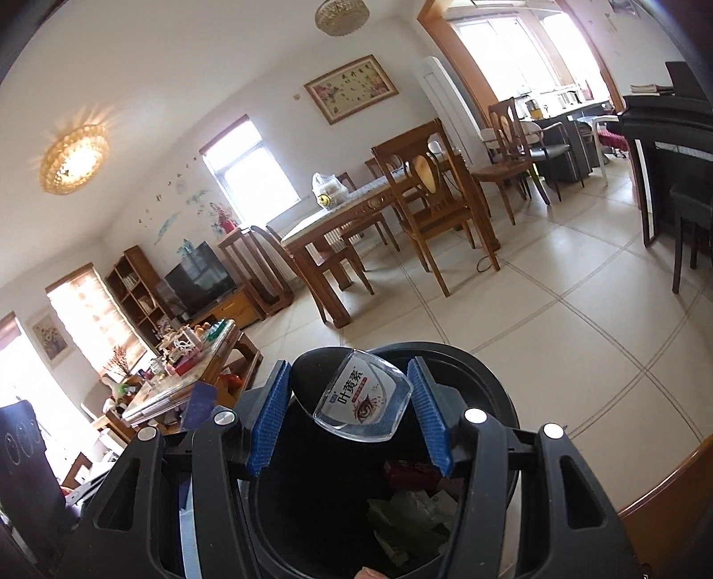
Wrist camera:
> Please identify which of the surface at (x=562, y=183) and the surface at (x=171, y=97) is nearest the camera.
surface at (x=562, y=183)
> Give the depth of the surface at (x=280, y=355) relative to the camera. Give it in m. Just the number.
2.26
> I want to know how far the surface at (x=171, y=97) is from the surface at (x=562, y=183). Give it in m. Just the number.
4.95
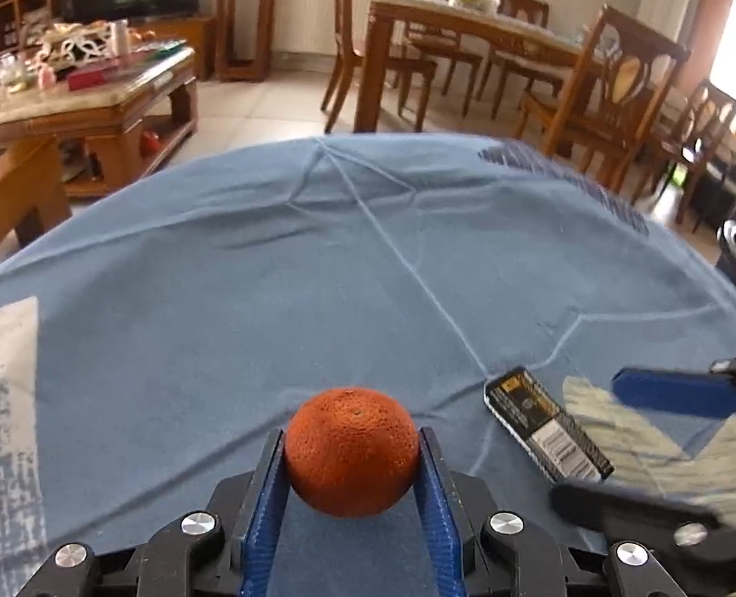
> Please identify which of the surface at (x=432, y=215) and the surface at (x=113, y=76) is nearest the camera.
surface at (x=432, y=215)
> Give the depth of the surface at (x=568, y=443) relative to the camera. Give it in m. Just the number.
0.14
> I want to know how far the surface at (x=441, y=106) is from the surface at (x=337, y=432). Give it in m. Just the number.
3.02
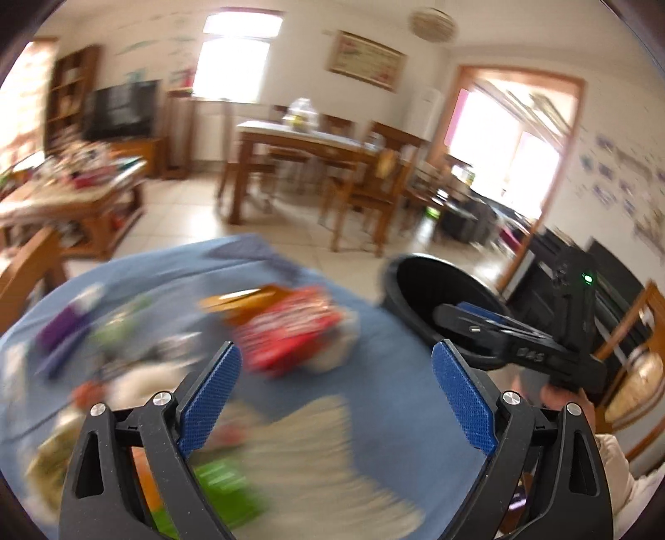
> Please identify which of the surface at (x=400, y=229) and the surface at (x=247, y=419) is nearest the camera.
surface at (x=247, y=419)
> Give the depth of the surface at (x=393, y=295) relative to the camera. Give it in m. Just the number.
0.36
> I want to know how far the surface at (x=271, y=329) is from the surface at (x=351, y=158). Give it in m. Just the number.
1.82
